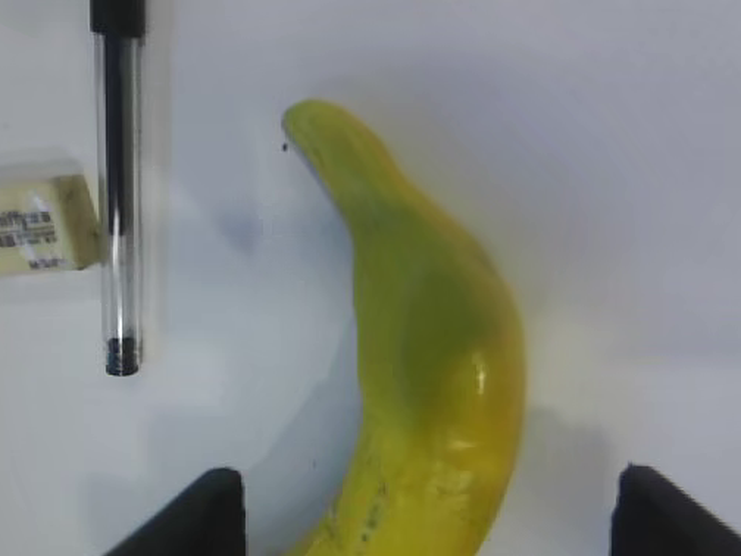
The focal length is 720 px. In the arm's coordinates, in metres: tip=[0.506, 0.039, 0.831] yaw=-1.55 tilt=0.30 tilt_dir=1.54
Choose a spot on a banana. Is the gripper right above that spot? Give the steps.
Banana: at (434, 368)
Going straight down, the gripper lands at: (459, 461)
Offset right in the picture ≈ -0.006 m
Offset up in the picture ≈ 0.017 m
Picture right, in the arm's axes = (cos(yaw), sin(yaw)) = (cos(-1.55), sin(-1.55)) = (0.021, -1.000)
Picture up, in the arm's axes = (-sin(yaw), cos(yaw)) = (1.000, 0.021)
Move = offset right × picture right + offset up × picture up = -0.006 × (0.021, -1.000) + 0.017 × (1.000, 0.021) = (0.017, 0.006) m
Target = tip + move = (0.506, 0.039) + (0.017, 0.006) = (0.523, 0.045) m
Length of the move = √(0.017² + 0.006²) = 0.018 m
Lined up (within 0.02 m)? 0.018 < 0.02, so yes
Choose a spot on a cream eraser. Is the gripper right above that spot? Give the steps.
Cream eraser: at (25, 225)
Going straight down, the gripper lands at: (459, 461)
Offset right in the picture ≈ -0.111 m
Offset up in the picture ≈ 0.033 m
Picture right, in the arm's axes = (cos(yaw), sin(yaw)) = (cos(-1.55), sin(-1.55)) = (0.021, -1.000)
Picture up, in the arm's axes = (-sin(yaw), cos(yaw)) = (1.000, 0.021)
Move = offset right × picture right + offset up × picture up = -0.111 × (0.021, -1.000) + 0.033 × (1.000, 0.021) = (0.031, 0.112) m
Target = tip + move = (0.506, 0.039) + (0.031, 0.112) = (0.537, 0.151) m
Length of the move = √(0.031² + 0.112²) = 0.116 m
Lined up (within 0.02 m)? 0.116 ≥ 0.02, so no
